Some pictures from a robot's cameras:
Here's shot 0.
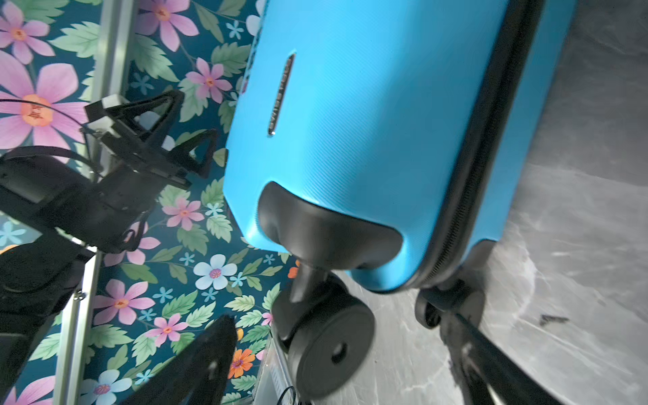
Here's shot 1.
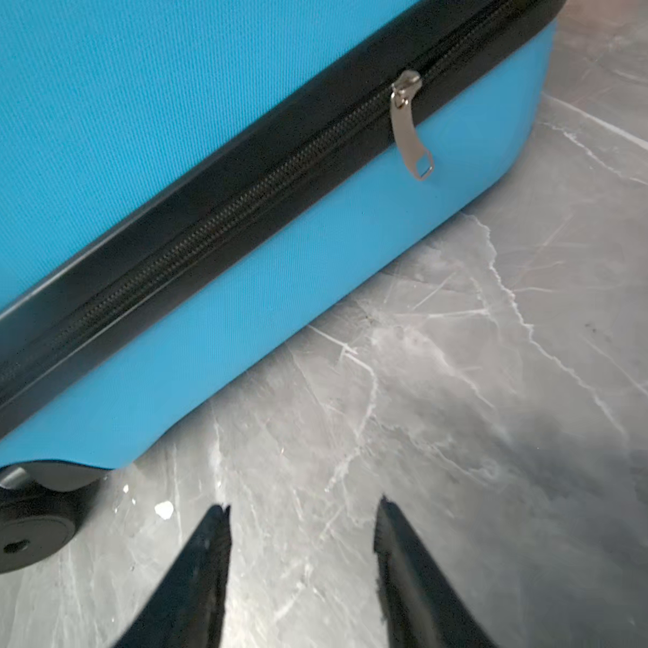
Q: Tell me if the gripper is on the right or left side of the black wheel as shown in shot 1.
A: right
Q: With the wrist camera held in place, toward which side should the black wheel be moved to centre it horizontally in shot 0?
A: left
